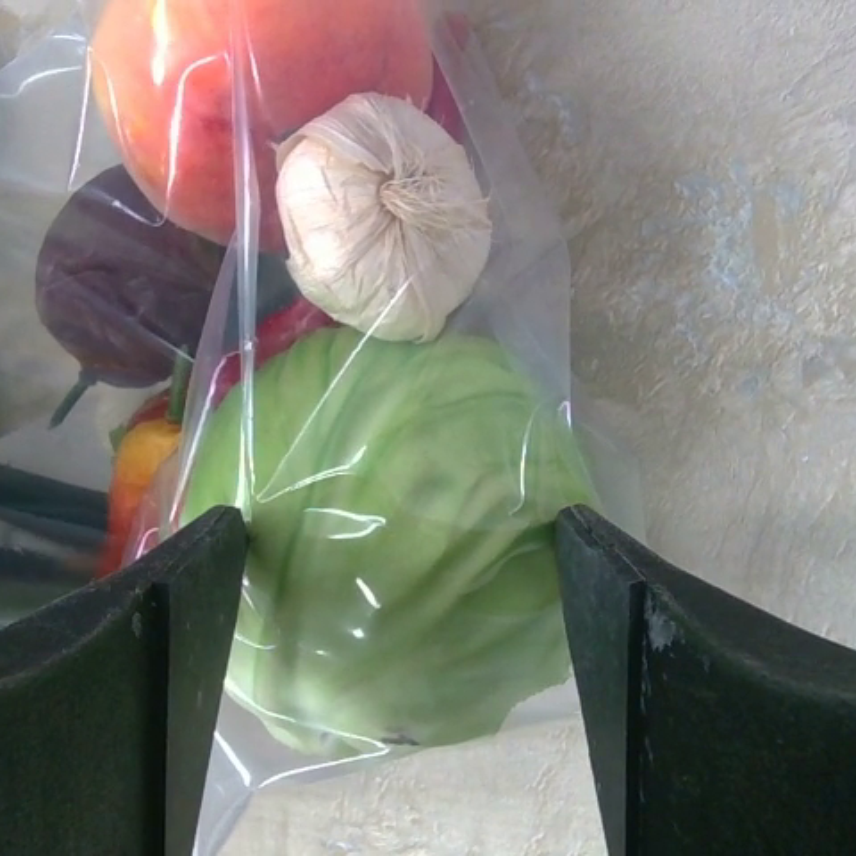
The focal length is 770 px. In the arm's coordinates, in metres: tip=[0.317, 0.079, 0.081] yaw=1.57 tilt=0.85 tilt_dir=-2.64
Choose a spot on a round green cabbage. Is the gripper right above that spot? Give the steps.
Round green cabbage: pixel (400, 473)
Where the gripper would land: (399, 520)
Gap right in the picture ≈ 0.005 m
Gap up in the picture ≈ 0.011 m
Picture right, in the arm's axes = (cos(yaw), sin(yaw)) = (cos(1.57), sin(1.57)) = (0.001, 1.000)
Picture up, in the arm's axes = (-sin(yaw), cos(yaw)) = (-1.000, 0.001)
Move = gap right × picture right + gap up × picture up = 0.005 × (0.001, 1.000) + 0.011 × (-1.000, 0.001) = (-0.011, 0.005) m
Target = tip + move = (0.317, 0.079) + (-0.011, 0.005) = (0.306, 0.084) m
Length of the move = √((-0.011)² + 0.005²) = 0.012 m
Lined up (within 0.02 m)? 0.012 < 0.02, so yes
